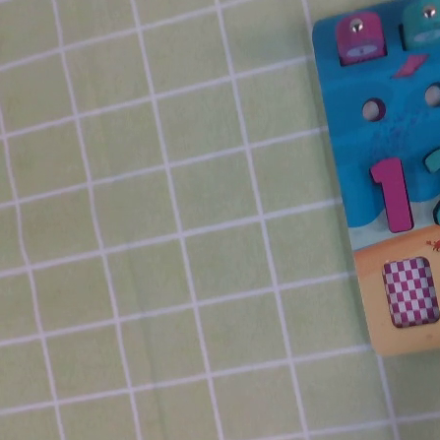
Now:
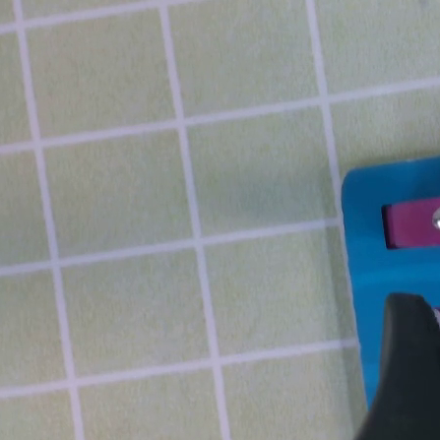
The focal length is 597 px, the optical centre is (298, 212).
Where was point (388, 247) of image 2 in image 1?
[341, 65]
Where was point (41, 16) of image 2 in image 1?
out of view
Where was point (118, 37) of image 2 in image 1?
out of view
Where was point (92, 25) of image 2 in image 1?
out of view
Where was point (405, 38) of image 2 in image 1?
out of view
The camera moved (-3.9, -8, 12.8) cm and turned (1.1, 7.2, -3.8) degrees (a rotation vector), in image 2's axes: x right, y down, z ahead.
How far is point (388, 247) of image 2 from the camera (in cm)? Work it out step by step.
Match in image 1: (341, 65)
Lens distortion: small
Without the rotation = (341, 65) rotated by (-1.1, -7.2, 3.8) degrees = (275, 78)
Parallax in y = 78 − 247 = -169 px
Pixels from centre = 78 − 212 = -134 px
Depth = (focal length × move down − pixels from centre × move ahead) / parallax = (597 × (-8) − (-134) × 12.8) / (-169) = (-4776 − (-1715.2)) / (-169) = -3060.8 / (-169) = 18.1 cm
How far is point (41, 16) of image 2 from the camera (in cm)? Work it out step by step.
Match in image 1: out of view, so can't triangulate
Depth ≈ 19.7 cm
